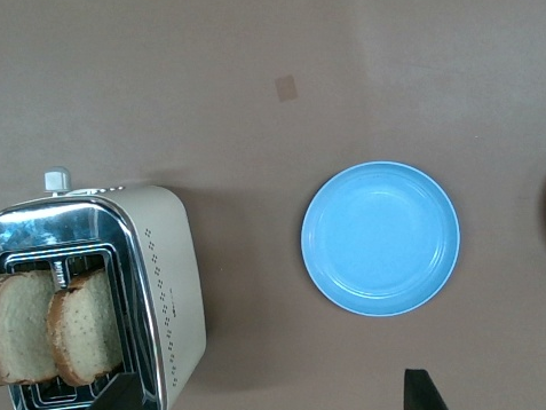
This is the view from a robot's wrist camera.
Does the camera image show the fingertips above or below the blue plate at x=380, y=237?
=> below
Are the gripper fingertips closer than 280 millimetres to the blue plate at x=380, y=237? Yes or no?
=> no
